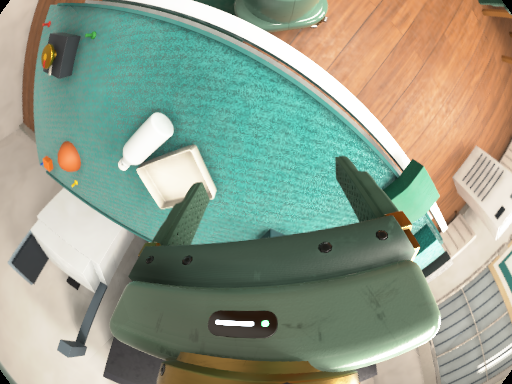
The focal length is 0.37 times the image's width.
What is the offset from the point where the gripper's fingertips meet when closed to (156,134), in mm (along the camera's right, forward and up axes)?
(-211, 178, 106)

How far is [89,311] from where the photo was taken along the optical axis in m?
0.710

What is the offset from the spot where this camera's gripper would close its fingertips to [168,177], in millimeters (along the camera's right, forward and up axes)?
(-244, 312, 29)

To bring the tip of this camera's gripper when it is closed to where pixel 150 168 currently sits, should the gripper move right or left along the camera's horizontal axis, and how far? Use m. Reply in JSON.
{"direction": "left", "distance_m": 0.294}

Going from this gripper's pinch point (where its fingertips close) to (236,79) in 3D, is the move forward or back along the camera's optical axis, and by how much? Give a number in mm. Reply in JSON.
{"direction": "forward", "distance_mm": 171}

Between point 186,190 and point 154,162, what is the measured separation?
12.1 centimetres

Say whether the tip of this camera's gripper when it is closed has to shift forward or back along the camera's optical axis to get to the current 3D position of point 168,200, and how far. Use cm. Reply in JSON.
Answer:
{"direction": "forward", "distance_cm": 36.0}

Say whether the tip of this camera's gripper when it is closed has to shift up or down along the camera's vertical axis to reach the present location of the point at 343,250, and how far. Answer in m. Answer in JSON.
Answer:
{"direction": "down", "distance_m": 0.029}

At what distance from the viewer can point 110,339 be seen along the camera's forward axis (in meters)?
0.767

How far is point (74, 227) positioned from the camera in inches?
28.65

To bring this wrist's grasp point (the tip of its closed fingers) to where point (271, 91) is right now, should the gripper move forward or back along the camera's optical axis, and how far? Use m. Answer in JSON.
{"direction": "forward", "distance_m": 0.183}

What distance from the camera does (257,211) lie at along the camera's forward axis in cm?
52.2

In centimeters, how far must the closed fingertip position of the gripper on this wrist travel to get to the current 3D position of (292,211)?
38.0

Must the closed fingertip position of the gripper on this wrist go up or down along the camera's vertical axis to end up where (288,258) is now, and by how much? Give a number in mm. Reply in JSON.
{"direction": "down", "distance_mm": 31}

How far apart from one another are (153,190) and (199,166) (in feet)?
0.594

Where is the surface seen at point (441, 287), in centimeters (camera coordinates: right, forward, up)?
(252.6, 141.1, -130.0)

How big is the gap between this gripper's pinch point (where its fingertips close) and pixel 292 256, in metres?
0.100

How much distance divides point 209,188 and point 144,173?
19.5 centimetres

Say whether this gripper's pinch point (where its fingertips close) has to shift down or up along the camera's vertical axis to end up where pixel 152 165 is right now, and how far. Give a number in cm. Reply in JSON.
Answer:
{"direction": "up", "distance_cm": 6.0}

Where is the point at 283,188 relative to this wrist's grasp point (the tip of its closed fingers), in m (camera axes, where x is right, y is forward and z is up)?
(0.059, 0.319, -0.001)
